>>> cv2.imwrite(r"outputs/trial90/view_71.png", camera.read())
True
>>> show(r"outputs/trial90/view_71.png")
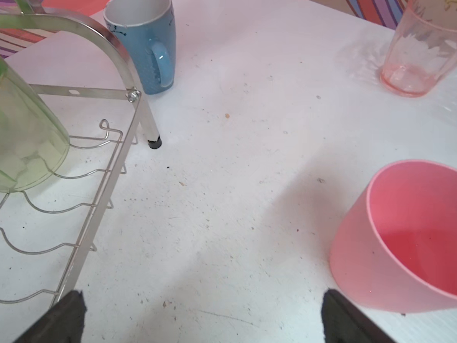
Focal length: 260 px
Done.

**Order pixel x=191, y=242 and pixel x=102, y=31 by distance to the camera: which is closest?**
pixel x=102, y=31

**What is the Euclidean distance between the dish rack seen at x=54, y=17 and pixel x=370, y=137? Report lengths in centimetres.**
about 34.2 centimeters

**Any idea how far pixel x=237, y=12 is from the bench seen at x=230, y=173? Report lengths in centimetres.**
about 33.2 centimeters

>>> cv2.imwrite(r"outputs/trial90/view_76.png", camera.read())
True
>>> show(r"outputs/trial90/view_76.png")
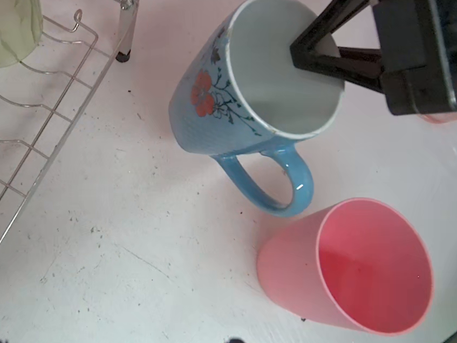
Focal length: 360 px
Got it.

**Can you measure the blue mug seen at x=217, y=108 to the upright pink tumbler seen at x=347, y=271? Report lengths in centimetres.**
about 19.6 centimeters

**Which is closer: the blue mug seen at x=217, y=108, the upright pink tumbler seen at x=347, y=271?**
the blue mug

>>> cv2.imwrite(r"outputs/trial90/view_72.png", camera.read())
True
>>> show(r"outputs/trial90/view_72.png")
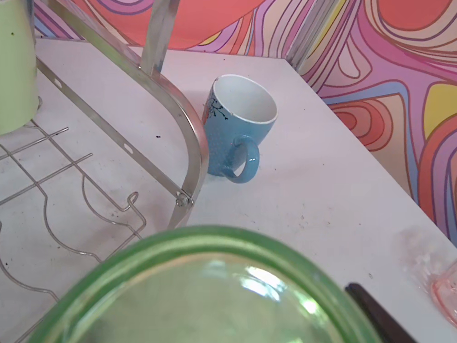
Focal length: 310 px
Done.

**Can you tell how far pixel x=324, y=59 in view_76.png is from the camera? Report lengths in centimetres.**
about 23.9 centimeters

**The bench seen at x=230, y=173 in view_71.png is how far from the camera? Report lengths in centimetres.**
about 29.4 centimeters

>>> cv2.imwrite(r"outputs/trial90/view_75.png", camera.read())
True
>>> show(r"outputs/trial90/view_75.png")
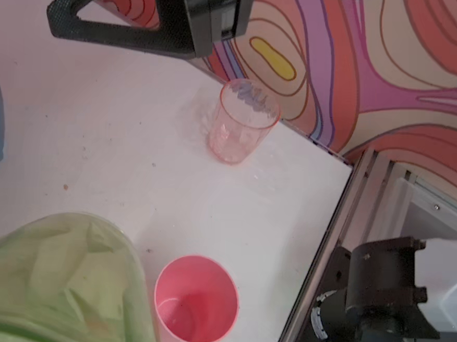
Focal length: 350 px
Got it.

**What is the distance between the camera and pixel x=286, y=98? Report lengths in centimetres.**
about 66.8 centimeters

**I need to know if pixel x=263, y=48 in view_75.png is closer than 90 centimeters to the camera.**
yes

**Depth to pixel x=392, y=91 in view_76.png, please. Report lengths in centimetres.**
about 18.6 centimeters

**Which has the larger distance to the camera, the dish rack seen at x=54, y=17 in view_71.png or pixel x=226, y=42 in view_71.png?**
pixel x=226, y=42 in view_71.png

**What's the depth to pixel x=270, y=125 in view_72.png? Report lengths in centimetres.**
about 33.4 centimeters

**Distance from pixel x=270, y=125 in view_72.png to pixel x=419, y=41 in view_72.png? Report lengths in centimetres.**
about 40.9 centimeters

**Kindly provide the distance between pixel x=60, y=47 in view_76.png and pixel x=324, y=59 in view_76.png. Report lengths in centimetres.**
about 24.1 centimeters

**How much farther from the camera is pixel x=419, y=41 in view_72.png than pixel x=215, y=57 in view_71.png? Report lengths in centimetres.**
14.1 centimeters

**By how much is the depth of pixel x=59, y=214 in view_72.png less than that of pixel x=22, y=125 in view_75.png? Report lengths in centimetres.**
16.9 centimeters

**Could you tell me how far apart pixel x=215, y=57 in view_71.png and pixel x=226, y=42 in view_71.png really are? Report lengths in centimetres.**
about 4.2 centimeters

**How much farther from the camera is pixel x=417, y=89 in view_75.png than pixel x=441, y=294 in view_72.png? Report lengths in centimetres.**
16.3 centimeters

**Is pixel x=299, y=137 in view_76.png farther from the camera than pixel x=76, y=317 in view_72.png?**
yes

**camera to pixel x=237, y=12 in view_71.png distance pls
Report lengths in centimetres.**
about 47.4 centimeters

